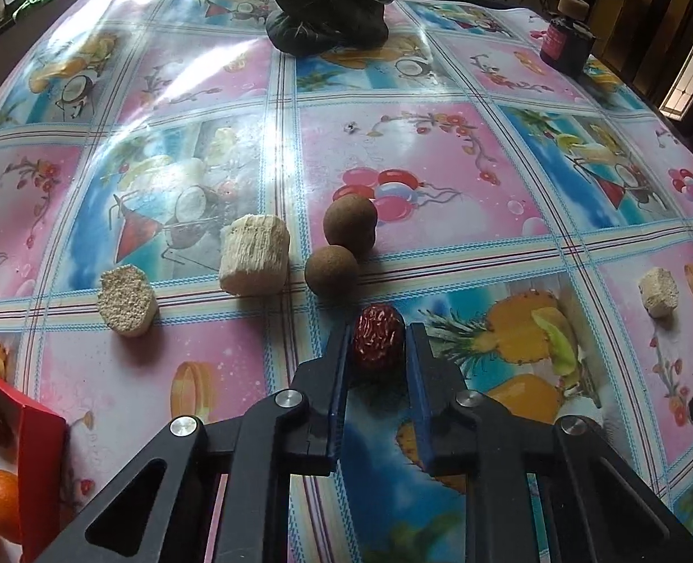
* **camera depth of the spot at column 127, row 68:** 22 centimeters
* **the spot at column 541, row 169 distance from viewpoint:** 19 centimeters
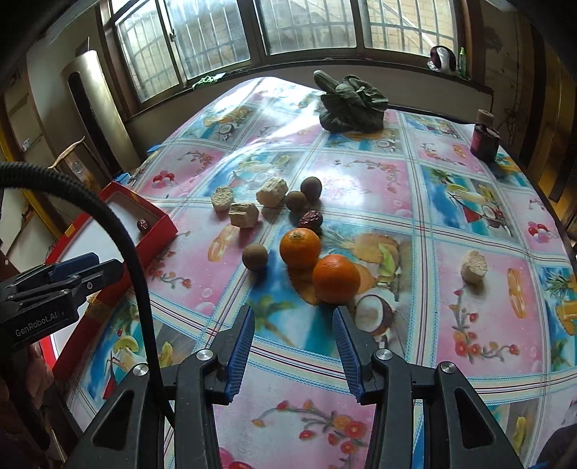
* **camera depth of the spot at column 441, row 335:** 13 centimeters
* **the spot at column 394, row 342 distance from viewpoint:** 13 centimeters
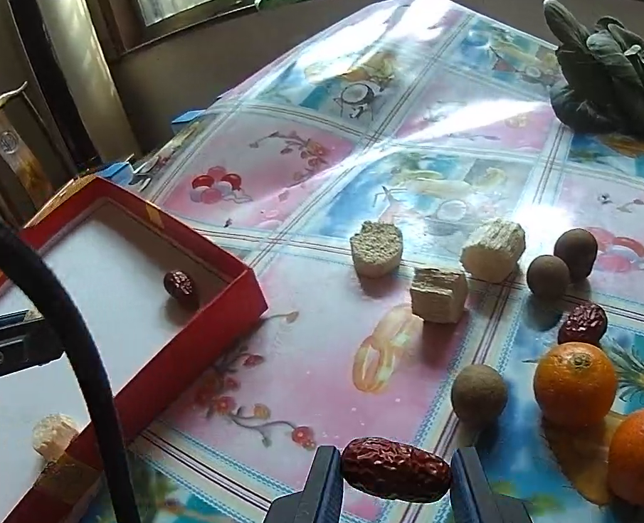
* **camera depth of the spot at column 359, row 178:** 33 centimeters
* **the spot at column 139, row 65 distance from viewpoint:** 173 centimeters
